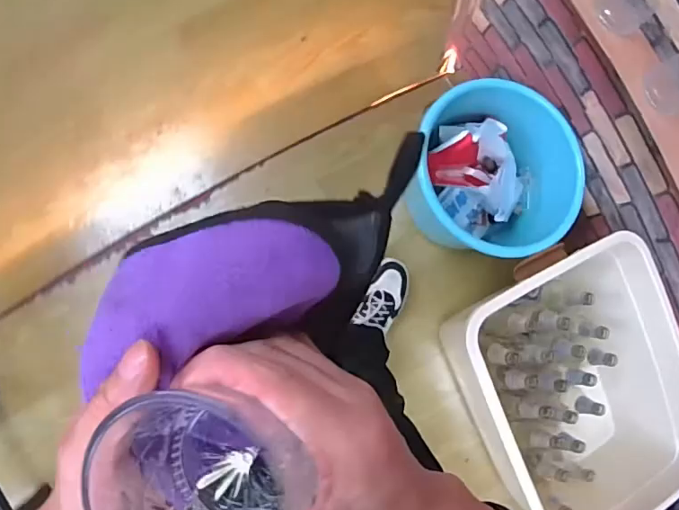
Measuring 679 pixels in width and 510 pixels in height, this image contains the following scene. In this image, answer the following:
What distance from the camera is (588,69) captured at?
94.8 cm

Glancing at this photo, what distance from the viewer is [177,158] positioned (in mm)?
1450

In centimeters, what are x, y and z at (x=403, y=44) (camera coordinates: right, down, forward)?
(18.4, -61.6, 152.8)

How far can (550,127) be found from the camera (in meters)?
1.076

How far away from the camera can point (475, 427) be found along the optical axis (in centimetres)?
129.9

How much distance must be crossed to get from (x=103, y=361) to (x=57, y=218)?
57.34 inches

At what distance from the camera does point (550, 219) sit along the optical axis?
113.1 centimetres

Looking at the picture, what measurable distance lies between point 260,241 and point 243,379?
51 mm

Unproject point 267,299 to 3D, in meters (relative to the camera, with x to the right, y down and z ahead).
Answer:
(-0.027, 0.017, 0.210)

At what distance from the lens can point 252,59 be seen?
59.16 inches

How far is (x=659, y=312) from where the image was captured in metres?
1.045

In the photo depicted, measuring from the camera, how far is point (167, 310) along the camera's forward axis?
0.200 metres

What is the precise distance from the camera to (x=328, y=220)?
0.219m

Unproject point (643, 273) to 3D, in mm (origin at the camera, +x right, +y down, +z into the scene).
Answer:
(649, 30, 1053)
